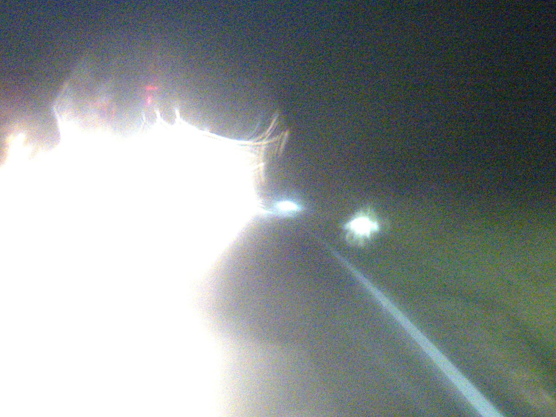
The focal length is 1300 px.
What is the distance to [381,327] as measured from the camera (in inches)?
582

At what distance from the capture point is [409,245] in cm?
3187

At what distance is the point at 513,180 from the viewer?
1168 inches

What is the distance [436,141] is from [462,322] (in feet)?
116

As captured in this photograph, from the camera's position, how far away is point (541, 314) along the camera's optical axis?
596 inches

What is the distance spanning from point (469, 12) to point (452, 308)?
47.5ft

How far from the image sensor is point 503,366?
1120 cm

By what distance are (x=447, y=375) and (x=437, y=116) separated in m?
37.5

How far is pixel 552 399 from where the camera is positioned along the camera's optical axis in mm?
9429

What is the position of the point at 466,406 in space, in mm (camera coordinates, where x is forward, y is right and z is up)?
(9252, 1346, -1410)

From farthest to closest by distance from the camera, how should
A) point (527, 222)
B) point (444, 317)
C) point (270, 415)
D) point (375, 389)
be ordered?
1. point (527, 222)
2. point (444, 317)
3. point (375, 389)
4. point (270, 415)

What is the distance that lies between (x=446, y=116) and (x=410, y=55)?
7498 millimetres

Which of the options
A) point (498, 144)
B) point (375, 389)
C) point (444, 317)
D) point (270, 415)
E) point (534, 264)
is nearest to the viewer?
point (270, 415)

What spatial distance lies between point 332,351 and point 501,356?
156 cm

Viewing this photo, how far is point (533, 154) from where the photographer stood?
30.8m

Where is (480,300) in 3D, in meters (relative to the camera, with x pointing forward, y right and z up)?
(18.60, 2.91, -1.31)

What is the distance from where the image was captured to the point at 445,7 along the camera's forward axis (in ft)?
95.3

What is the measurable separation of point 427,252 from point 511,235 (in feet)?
15.2

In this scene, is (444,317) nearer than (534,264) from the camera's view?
Yes

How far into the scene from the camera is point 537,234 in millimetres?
22110

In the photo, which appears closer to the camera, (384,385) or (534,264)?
(384,385)

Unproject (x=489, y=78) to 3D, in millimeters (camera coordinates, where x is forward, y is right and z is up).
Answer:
(34737, 5693, 3467)

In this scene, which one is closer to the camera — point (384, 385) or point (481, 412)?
point (481, 412)
